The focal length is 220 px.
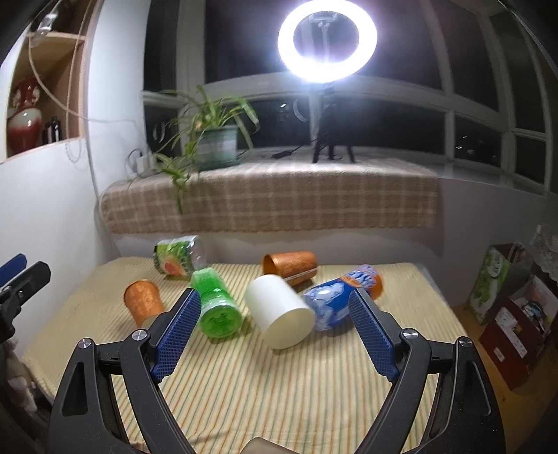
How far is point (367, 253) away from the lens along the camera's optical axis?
0.467m

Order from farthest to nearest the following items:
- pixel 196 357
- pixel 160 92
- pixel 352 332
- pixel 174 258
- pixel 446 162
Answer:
pixel 446 162 → pixel 160 92 → pixel 174 258 → pixel 352 332 → pixel 196 357

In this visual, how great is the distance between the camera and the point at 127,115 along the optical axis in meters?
0.574

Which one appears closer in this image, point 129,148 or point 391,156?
point 129,148

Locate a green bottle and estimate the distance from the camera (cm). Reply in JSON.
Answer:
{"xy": [216, 307], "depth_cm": 26.3}

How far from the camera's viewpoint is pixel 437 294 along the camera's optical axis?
0.991ft

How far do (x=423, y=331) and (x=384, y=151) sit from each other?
1082mm

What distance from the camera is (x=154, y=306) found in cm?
27.3

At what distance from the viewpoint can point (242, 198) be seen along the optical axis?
0.448 m

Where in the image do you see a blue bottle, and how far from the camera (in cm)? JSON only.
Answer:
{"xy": [335, 300], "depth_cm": 26.7}

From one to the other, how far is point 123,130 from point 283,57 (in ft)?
1.951

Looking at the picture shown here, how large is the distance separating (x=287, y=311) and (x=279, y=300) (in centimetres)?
2.3

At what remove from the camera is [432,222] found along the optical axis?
0.402 meters

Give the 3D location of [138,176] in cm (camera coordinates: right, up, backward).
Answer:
(-48.1, 19.3, -62.8)

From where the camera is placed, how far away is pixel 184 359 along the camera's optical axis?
24.2 centimetres

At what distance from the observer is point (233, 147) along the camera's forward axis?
568 millimetres

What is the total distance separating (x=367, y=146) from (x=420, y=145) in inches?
14.11

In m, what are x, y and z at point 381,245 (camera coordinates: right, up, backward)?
(0.246, -0.031, -0.456)

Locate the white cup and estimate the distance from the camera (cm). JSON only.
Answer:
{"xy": [279, 311], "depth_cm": 24.0}

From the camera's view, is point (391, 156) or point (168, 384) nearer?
point (168, 384)
